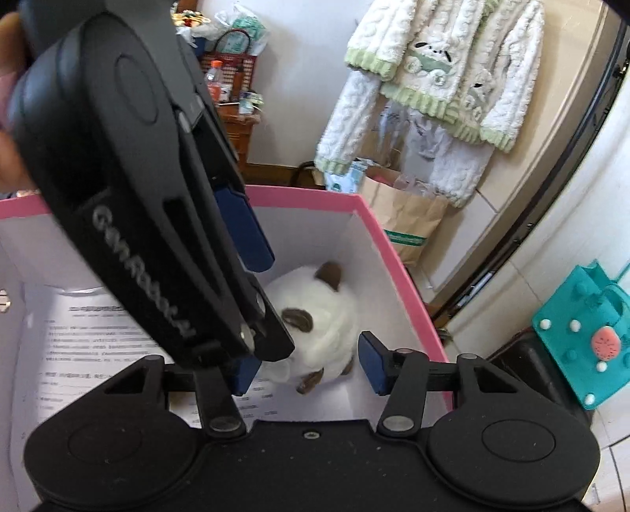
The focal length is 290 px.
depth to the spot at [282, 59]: 100.7 cm
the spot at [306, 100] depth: 118.2 cm
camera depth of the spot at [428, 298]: 121.0 cm
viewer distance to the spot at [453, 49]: 50.8 cm
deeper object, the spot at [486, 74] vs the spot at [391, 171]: the spot at [391, 171]
